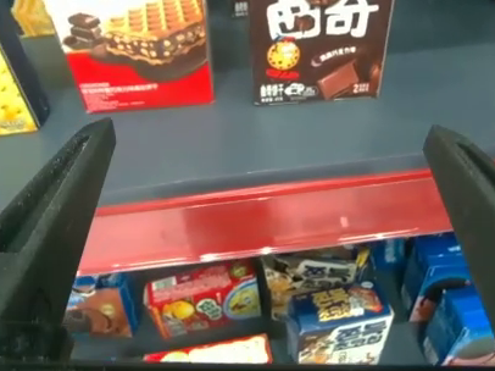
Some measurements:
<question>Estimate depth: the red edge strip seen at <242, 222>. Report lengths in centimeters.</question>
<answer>Depth: 23.5 centimeters.</answer>
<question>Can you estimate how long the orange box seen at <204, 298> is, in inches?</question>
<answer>Roughly 6.1 inches.</answer>
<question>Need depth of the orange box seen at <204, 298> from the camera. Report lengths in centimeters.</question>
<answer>56.2 centimeters or so.</answer>
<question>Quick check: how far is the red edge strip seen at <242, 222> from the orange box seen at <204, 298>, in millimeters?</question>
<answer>366 millimeters</answer>
